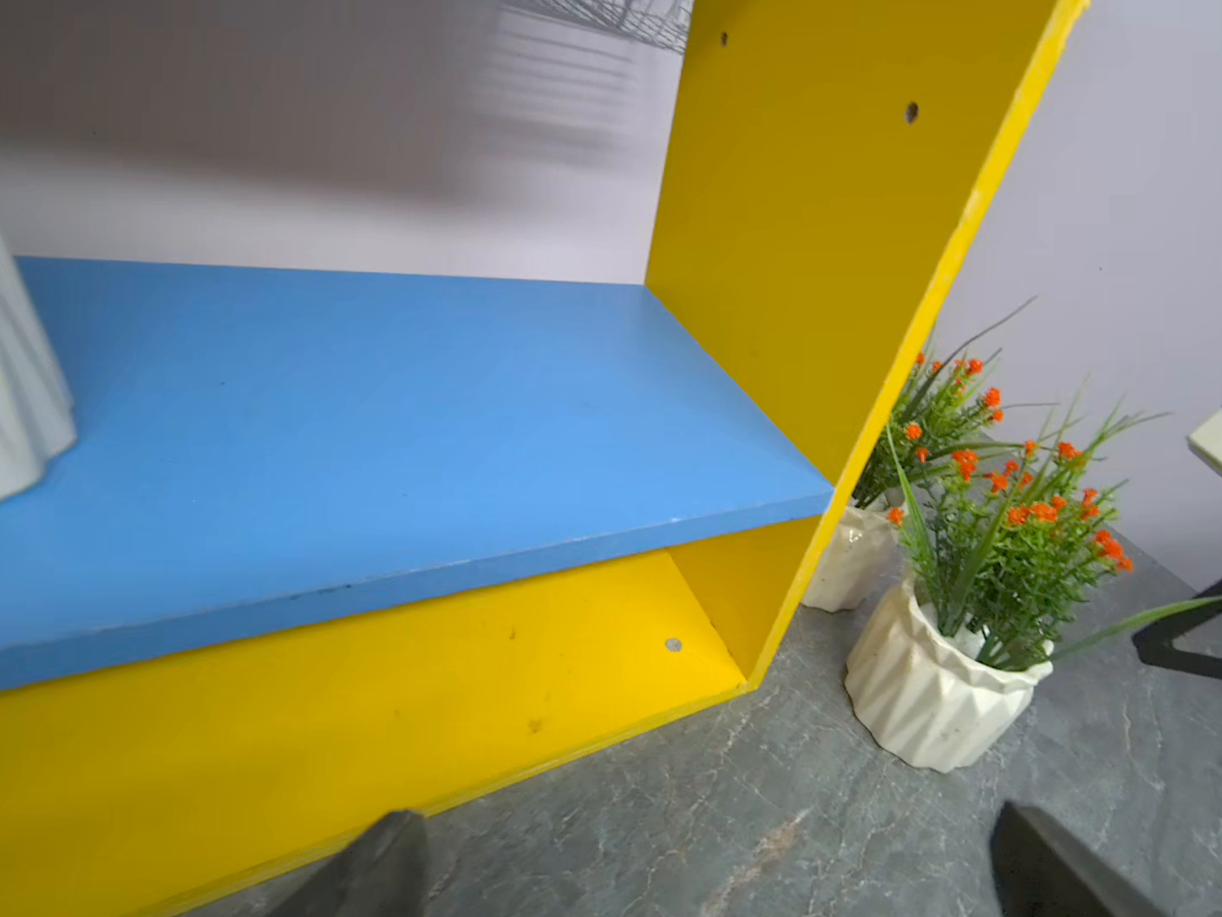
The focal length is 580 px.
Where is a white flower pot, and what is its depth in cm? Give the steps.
Pixel: (862, 547)
Endpoints: (832, 611), (880, 513)
Span in the image = sqrt((880 - 832)^2 + (611 - 513)^2) = 109 px
Physical span ≈ 7.7 cm
Distance = focal length * physical span / span in the image = 580 * 7.7 / 109 = 41.0 cm
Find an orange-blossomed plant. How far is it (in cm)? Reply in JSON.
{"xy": [1013, 547], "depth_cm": 28.2}
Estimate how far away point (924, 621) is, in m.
0.307
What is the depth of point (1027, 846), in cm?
8.5
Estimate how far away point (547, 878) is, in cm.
24.9
